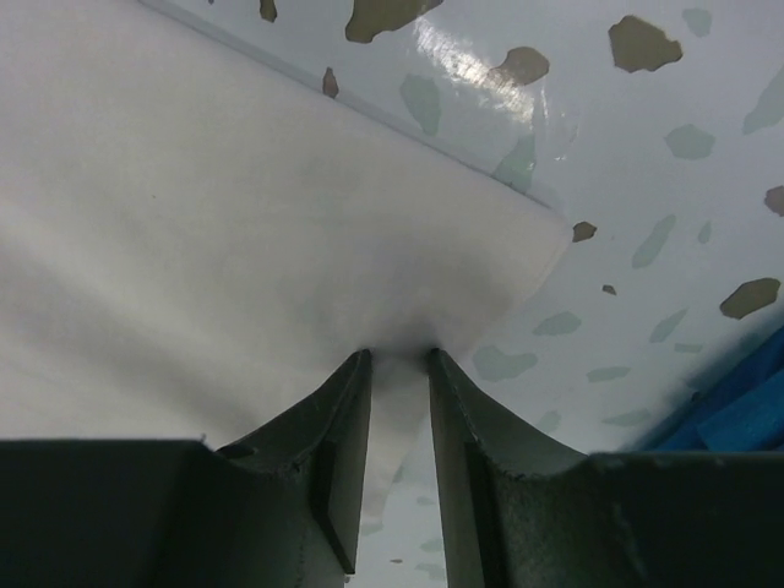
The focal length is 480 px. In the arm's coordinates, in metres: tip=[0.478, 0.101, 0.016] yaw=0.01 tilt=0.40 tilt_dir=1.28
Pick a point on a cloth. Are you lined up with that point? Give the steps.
Cloth: pixel (216, 232)
Spot straight below the gripper: (396, 353)
Error right in the image ~ -0.048 m
Error up in the image ~ 0.043 m
Image right, in the arm's axes = (cos(yaw), sin(yaw)) = (cos(0.01), sin(0.01)) = (1.000, 0.010)
Image up, in the arm's axes = (-sin(yaw), cos(yaw)) = (-0.010, 1.000)
Move = error right * image right + error up * image up = -0.048 * (1.000, 0.010) + 0.043 * (-0.010, 1.000) = (-0.048, 0.043) m
Goal = tip + move = (0.478, 0.101) + (-0.048, 0.043) = (0.430, 0.144) m
Length of the move = sqrt((-0.048)**2 + 0.043**2) = 0.064 m
Lined up (within 0.02 m)? 0.064 >= 0.02, so no
